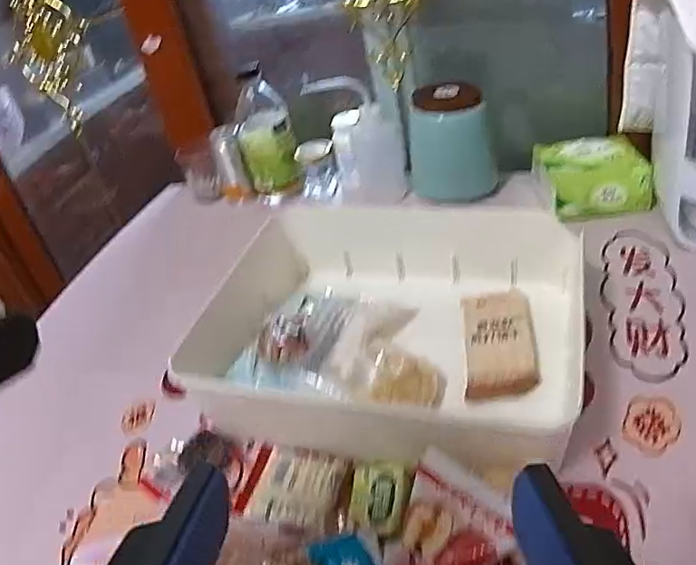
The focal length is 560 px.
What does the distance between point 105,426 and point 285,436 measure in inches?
8.50

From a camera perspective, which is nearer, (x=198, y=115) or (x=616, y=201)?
(x=616, y=201)

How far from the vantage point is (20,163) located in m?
1.32

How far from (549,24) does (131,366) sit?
2.170 ft

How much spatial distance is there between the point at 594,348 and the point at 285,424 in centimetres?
28.2

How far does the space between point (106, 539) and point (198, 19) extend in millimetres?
711

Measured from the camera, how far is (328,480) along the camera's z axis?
0.40 meters

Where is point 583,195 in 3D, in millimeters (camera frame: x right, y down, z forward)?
(270, -105, 596)

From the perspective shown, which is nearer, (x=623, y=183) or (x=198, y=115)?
(x=623, y=183)

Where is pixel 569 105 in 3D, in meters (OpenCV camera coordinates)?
(0.302, -0.250, 0.696)

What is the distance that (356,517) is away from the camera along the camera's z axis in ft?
1.21

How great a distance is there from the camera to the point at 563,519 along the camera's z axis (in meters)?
0.09

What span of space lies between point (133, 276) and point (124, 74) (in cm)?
41.3

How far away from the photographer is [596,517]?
1.117 feet

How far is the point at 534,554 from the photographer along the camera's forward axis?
0.304 ft

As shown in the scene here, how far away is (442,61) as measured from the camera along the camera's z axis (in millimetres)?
710

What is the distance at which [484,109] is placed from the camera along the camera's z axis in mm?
642

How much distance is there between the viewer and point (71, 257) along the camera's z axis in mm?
1291

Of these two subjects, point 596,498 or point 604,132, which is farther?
point 604,132

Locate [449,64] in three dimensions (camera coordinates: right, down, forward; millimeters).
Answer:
(137, -301, 711)

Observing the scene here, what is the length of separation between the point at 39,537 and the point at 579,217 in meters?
0.68

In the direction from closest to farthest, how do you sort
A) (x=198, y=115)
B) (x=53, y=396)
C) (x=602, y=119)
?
(x=53, y=396)
(x=602, y=119)
(x=198, y=115)

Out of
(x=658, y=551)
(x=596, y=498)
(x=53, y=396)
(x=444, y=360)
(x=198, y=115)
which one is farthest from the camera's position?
(x=198, y=115)
